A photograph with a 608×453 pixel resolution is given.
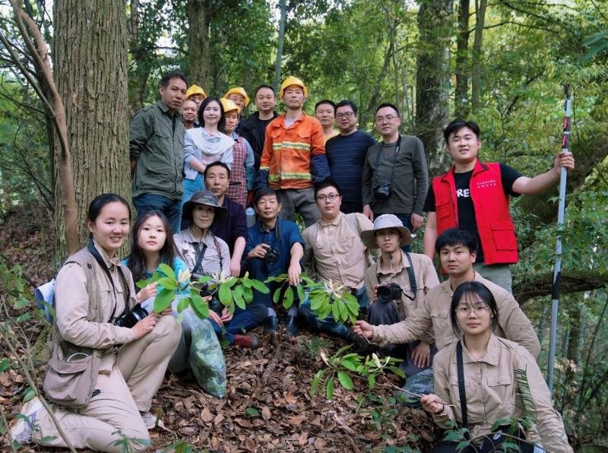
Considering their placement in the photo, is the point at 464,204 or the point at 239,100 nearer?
the point at 464,204

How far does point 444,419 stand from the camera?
351cm

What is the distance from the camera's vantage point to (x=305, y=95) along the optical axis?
609 centimetres

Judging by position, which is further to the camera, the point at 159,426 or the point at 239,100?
the point at 239,100

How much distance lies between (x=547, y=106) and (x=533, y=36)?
4.09 metres

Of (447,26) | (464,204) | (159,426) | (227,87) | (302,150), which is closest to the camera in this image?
(159,426)

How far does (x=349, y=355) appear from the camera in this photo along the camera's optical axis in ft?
9.46

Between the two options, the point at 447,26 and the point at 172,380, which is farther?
the point at 447,26

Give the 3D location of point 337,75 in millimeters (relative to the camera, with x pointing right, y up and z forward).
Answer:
(761, 3394, 11562)

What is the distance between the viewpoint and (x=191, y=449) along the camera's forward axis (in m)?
2.89

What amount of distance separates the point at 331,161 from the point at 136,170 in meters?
2.21

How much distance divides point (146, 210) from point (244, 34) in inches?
256

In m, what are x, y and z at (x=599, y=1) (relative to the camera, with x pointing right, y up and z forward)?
(5.38, 4.09, 9.37)

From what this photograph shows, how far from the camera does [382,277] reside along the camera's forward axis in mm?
4965

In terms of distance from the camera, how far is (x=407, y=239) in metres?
5.12

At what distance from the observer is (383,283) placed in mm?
4914

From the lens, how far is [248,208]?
5.79 meters

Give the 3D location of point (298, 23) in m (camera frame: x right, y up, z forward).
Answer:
(-0.12, 4.40, 11.12)

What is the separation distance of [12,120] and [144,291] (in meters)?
5.45

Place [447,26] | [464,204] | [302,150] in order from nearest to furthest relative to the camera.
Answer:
[464,204]
[302,150]
[447,26]

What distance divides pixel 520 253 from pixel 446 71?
357 centimetres

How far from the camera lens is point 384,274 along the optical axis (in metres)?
4.93

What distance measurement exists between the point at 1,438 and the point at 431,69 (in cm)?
788
